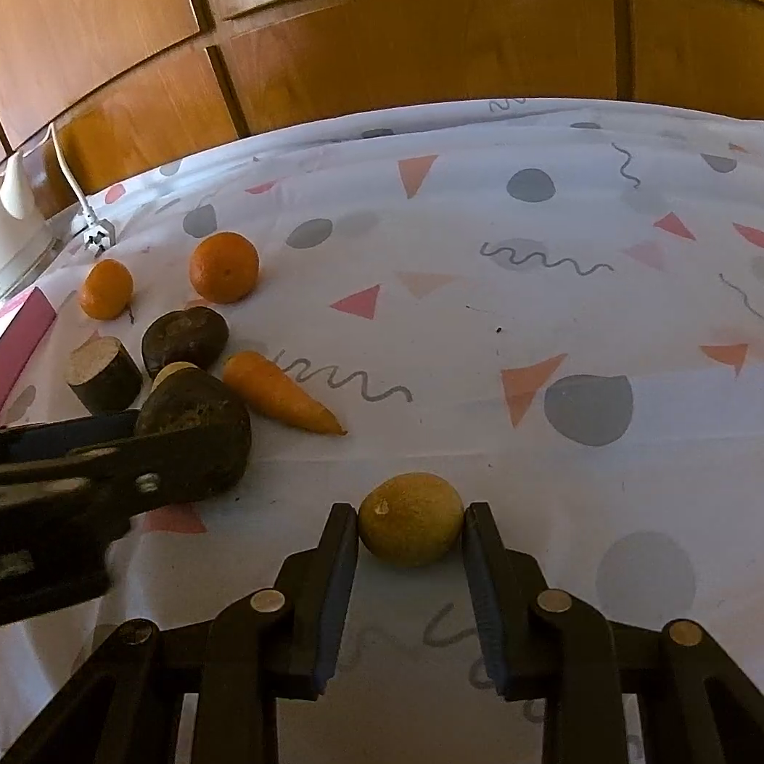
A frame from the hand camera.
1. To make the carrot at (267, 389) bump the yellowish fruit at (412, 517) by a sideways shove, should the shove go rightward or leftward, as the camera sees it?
Rightward.
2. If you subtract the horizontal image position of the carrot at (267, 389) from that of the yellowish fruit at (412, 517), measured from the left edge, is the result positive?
Yes.
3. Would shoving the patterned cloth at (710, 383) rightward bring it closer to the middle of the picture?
No.
